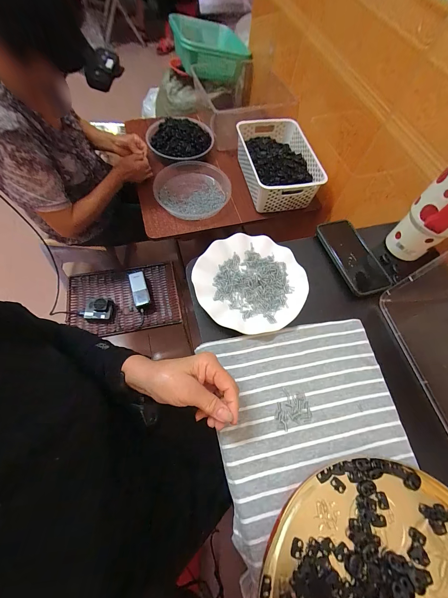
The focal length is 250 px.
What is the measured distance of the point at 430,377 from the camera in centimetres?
51.1

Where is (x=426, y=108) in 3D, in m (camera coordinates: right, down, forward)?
(0.384, -0.360, 0.482)

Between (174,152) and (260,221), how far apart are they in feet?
1.235

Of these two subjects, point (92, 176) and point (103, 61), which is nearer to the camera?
point (103, 61)

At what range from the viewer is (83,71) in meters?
0.565

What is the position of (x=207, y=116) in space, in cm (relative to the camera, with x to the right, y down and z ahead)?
(-7.7, -87.7, 122.6)

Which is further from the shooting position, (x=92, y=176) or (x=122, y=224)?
(x=122, y=224)

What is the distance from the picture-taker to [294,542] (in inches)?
11.59

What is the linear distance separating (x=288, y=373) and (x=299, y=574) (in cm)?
21.6

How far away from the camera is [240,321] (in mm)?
400

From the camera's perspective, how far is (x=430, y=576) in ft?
0.935

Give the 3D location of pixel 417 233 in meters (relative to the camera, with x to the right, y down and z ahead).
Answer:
(0.345, -0.116, 0.454)

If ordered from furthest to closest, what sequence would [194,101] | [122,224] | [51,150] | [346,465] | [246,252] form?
[194,101] → [122,224] → [51,150] → [246,252] → [346,465]

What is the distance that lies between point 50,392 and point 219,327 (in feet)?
0.871

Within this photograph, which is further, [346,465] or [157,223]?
[157,223]

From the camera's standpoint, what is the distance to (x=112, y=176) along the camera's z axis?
2.509ft

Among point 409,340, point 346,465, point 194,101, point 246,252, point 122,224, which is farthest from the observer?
point 194,101

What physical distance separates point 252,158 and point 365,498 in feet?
2.729

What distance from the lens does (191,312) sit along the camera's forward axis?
4.128 feet

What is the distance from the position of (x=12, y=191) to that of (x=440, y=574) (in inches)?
40.90

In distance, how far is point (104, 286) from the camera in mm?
913

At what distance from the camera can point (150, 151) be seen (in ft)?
2.757

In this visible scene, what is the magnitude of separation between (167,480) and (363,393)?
0.336m
